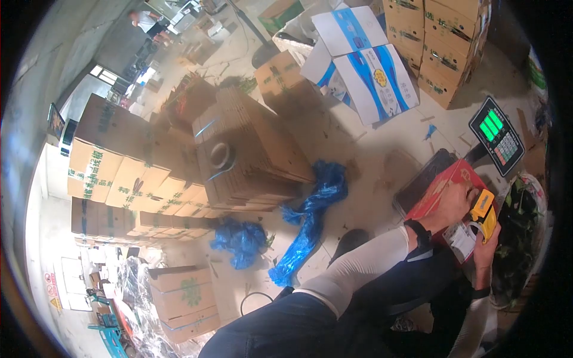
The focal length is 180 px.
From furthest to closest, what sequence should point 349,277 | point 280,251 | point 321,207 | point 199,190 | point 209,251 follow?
point 209,251
point 280,251
point 321,207
point 199,190
point 349,277

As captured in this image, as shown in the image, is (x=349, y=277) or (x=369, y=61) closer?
(x=349, y=277)

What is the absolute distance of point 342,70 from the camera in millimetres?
719

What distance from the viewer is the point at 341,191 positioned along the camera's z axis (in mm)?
755

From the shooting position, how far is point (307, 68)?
723 mm

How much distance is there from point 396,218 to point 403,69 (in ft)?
2.359

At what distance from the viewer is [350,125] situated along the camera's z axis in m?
0.840

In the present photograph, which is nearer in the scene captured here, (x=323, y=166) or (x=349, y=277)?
(x=349, y=277)

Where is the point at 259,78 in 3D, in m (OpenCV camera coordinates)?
(-0.110, -0.484, 0.893)

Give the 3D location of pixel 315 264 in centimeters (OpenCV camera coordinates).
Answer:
(17.0, 45.5, 77.5)

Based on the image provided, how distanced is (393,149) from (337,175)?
299mm

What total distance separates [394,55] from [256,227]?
1.142 m

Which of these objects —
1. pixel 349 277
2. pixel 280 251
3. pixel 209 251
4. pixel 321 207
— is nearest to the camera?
pixel 349 277

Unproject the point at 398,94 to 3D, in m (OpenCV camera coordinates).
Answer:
(0.580, -0.363, 0.707)

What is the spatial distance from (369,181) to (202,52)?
7.869 feet

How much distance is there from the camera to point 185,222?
2.797 feet

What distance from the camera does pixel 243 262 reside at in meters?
0.854

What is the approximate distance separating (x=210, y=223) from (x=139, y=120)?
2.592 feet

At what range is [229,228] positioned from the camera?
970 mm

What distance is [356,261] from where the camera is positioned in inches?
11.44

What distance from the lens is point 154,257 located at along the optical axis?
1365 mm

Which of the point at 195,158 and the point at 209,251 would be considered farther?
the point at 209,251

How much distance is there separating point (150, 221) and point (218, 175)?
0.462 m
